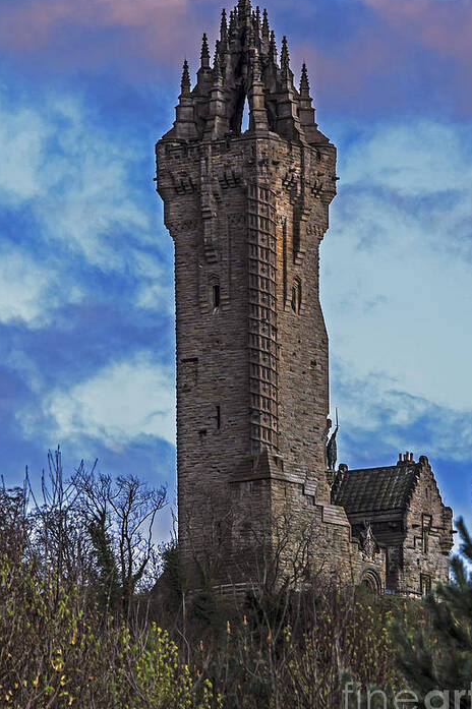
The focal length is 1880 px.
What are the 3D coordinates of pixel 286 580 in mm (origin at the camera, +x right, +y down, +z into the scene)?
(1328, 5955, 49522)

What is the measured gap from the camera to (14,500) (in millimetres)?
58101

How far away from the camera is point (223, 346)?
246ft

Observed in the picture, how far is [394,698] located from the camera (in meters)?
23.5

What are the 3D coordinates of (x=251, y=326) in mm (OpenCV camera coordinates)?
(625, -1128, 74446)

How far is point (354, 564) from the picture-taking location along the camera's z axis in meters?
78.2

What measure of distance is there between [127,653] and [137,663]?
287 mm

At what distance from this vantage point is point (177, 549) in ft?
237

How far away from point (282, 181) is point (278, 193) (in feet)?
1.99

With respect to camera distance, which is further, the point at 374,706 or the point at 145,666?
the point at 145,666

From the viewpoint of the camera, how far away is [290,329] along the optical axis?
76.5 metres

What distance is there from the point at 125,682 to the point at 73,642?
3096mm

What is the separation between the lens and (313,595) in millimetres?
41151

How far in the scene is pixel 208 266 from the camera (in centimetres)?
7615

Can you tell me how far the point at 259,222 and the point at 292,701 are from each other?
43.6 m

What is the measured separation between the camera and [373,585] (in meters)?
79.1

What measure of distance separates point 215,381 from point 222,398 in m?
0.73

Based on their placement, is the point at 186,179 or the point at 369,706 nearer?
the point at 369,706

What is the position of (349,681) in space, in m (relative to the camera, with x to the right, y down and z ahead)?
(1.46, 4.20, 24.13)

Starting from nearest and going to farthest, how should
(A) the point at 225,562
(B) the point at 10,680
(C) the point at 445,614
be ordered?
1. (C) the point at 445,614
2. (B) the point at 10,680
3. (A) the point at 225,562

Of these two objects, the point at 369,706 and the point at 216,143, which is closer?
the point at 369,706

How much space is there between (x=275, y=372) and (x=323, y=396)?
145 inches

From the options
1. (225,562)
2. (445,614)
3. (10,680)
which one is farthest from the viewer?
(225,562)
